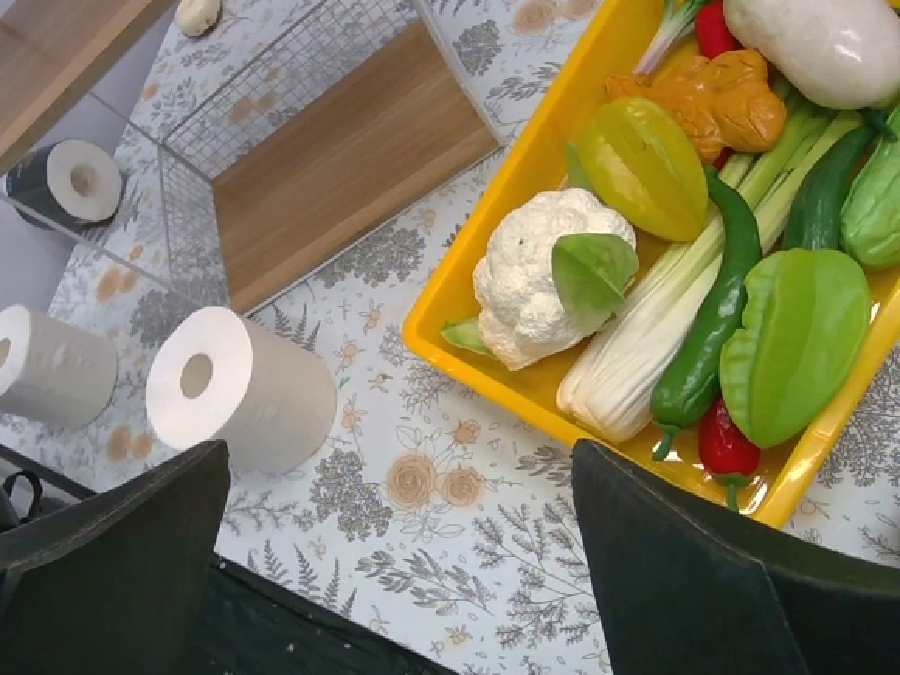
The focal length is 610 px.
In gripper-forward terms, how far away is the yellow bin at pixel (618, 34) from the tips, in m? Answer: 0.37 meters.
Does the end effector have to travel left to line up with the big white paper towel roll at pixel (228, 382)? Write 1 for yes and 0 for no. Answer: 1
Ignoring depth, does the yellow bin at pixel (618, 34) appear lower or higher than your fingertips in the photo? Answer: Higher.
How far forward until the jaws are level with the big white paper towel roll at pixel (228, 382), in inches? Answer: 7 inches.
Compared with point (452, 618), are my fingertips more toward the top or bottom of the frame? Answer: Top.
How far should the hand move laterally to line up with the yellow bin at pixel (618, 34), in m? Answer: Right by 0.15 meters.
